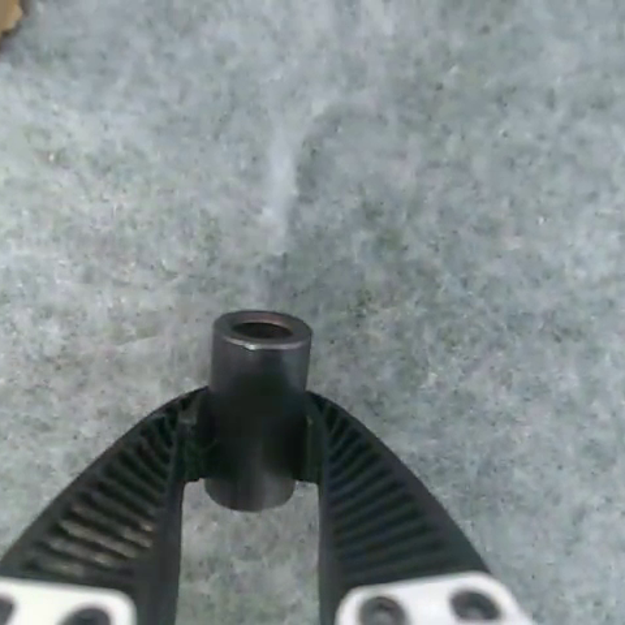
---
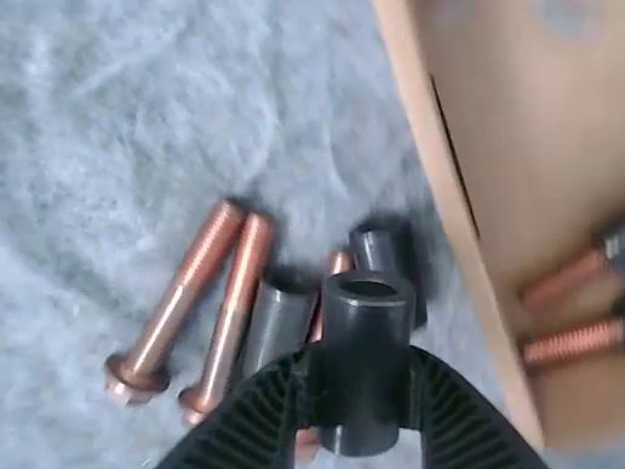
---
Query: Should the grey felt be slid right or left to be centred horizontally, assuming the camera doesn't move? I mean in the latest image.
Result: right
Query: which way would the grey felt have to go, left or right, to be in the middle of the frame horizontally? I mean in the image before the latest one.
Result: left
